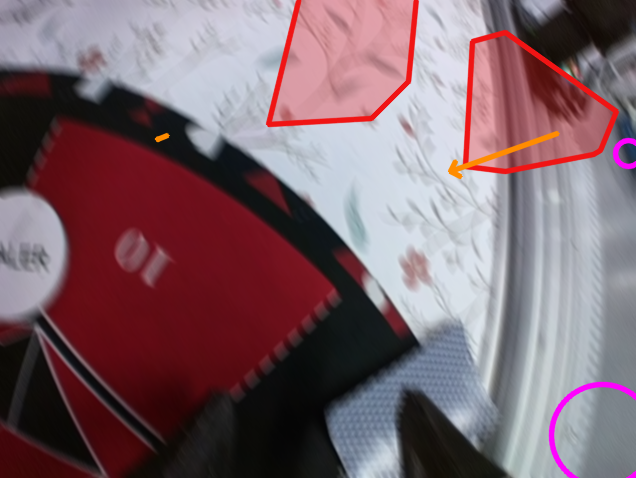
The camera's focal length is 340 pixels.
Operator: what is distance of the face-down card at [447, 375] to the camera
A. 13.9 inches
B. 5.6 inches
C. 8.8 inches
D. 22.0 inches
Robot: B. 5.6 inches
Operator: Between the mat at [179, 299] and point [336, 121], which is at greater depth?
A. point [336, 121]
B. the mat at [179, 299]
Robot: A. point [336, 121]
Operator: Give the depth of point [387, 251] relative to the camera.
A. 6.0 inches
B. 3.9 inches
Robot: A. 6.0 inches
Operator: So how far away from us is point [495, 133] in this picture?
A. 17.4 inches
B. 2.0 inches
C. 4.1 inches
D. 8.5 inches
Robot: D. 8.5 inches
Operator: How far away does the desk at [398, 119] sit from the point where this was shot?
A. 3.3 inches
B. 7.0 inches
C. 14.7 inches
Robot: B. 7.0 inches
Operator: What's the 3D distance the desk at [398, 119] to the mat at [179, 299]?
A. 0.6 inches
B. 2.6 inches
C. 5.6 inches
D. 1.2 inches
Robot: C. 5.6 inches
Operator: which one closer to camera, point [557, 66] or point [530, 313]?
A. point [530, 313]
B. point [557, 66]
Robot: A. point [530, 313]
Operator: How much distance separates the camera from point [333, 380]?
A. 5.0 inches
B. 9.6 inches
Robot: A. 5.0 inches
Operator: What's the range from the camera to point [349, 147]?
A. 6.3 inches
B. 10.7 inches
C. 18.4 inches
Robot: A. 6.3 inches
